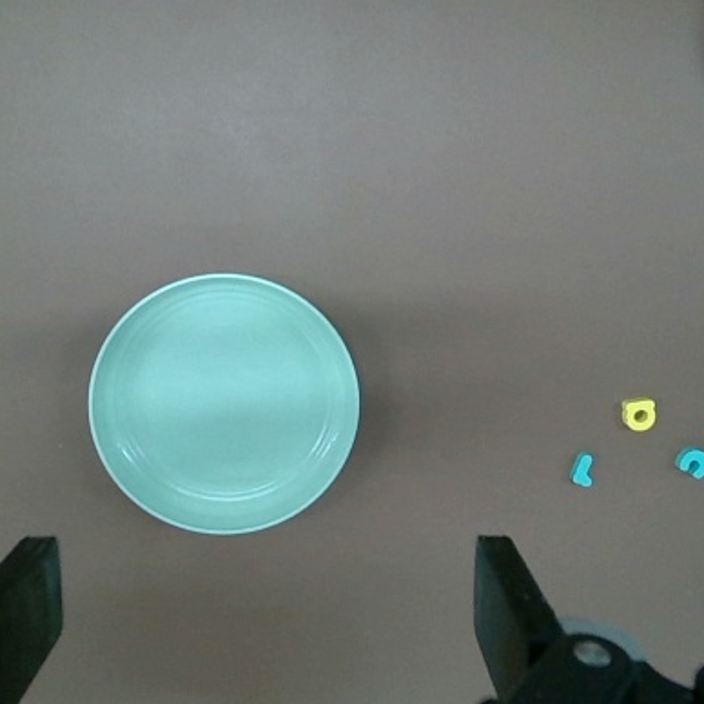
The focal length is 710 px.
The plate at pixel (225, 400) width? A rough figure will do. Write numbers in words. Twenty centimetres.
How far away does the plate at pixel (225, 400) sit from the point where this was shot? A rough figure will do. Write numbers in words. Fifty-four centimetres.
